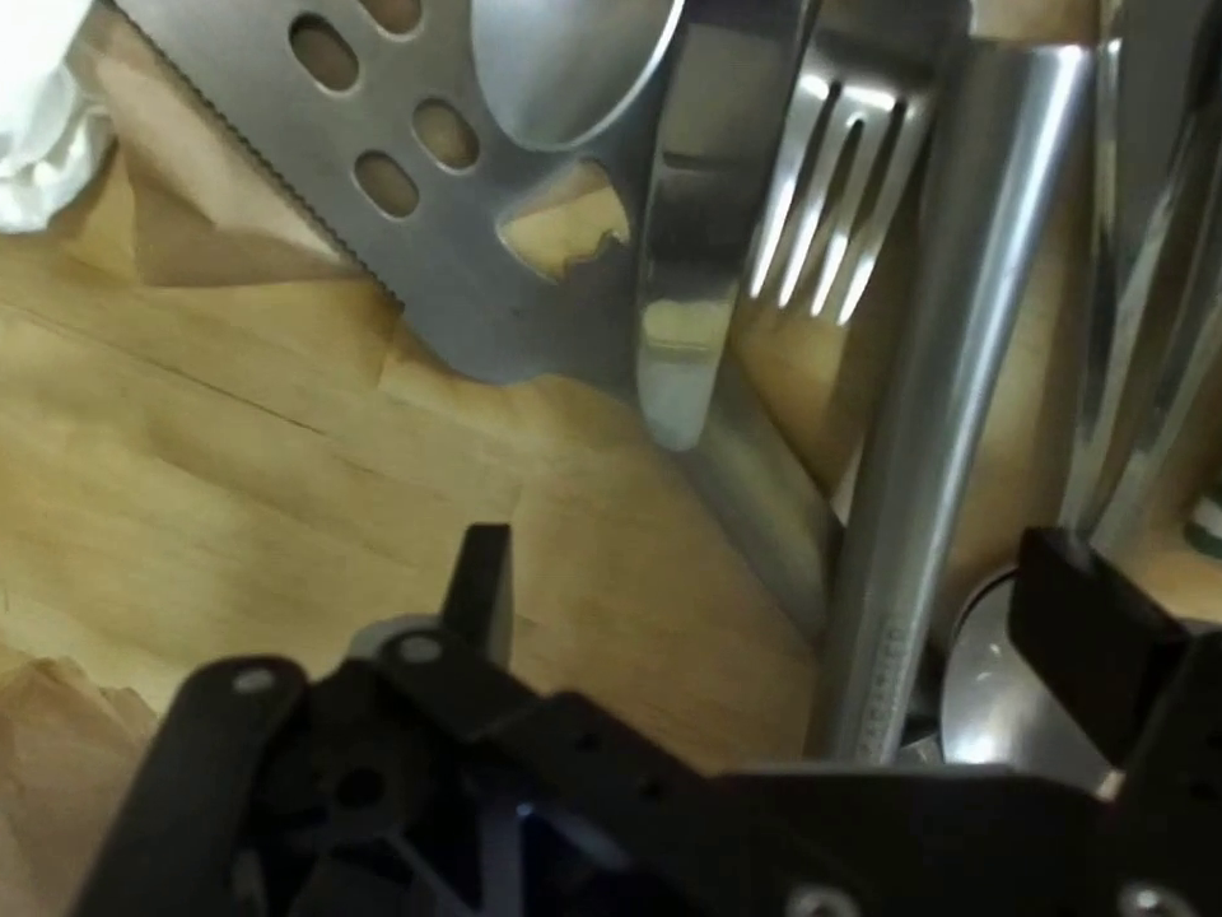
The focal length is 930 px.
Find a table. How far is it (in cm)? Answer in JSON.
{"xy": [208, 511], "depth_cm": 25.1}
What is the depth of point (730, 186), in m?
0.182
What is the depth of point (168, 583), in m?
0.265
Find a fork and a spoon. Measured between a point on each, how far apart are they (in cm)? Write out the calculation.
Fork: at (884, 57), depth ≈ 17.0 cm
Spoon: at (578, 64), depth ≈ 17.0 cm
Offset across the image ≈ 5.6 cm
Depth offset = 17.0 − 17.0 = 0.0 cm
Total distance = √(offset across the image² + depth offset²) = √(5.6² + 0.0²) = 5.6 cm
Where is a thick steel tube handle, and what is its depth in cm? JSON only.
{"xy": [940, 409], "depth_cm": 18.7}
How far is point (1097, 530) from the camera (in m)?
0.203
